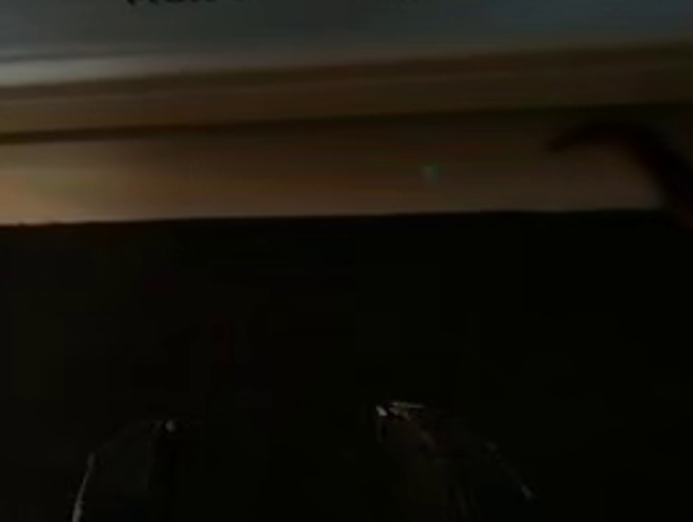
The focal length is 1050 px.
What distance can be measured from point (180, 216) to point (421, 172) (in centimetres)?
12.1

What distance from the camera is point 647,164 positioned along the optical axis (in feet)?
1.58

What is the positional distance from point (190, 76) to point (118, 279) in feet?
0.40

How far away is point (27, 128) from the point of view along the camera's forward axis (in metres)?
0.52

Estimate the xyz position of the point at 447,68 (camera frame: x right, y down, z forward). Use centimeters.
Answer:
(4.0, -7.8, 43.8)

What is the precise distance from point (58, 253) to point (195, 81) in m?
0.13

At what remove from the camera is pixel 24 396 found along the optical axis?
20.29 inches

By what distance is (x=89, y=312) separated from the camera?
20.46 inches

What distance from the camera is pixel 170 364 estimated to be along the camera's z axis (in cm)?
50.3

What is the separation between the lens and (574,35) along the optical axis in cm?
41.2

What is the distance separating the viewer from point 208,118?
0.50 meters

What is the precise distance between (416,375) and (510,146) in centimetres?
11.3

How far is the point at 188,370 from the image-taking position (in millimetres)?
500

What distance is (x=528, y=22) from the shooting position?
0.41m

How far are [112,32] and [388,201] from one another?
15.1 cm

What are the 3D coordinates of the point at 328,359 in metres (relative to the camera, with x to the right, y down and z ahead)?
(-0.009, 0.045, 0.486)

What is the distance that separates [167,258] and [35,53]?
12.1cm

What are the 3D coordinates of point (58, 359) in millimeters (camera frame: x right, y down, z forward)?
(-145, 50, 517)
